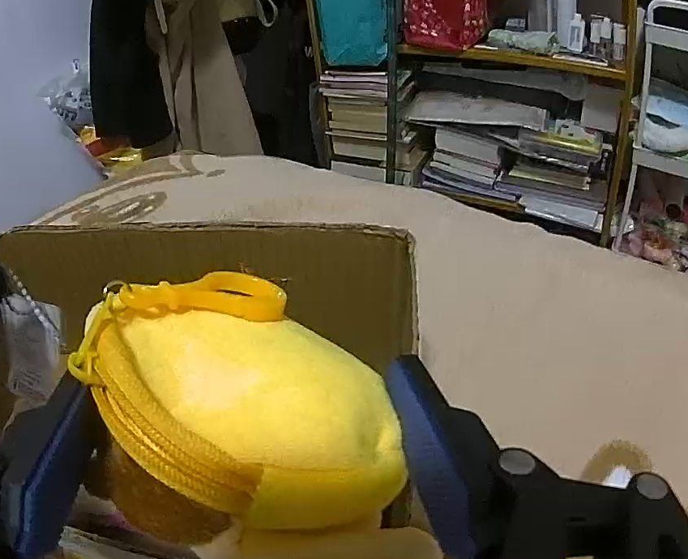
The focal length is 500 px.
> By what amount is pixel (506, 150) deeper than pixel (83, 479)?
approximately 0.93 m
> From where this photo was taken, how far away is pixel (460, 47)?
approximately 0.90 m
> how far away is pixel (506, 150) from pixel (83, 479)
approximately 1.07 m
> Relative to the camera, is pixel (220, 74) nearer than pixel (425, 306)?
no
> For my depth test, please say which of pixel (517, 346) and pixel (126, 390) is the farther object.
pixel (517, 346)
